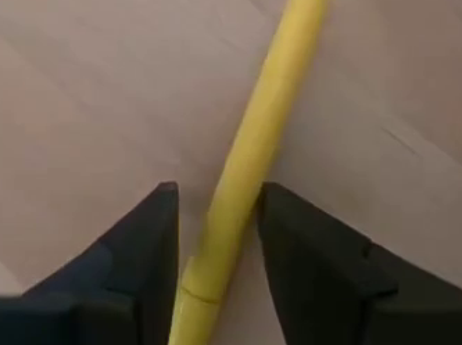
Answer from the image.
Prompt: Where do I need to move, side to side and up and down, to be pointing at the short yellow pencil near (x=210, y=268)? (in inches)
Response: left by 0.1 inches and down by 0.4 inches

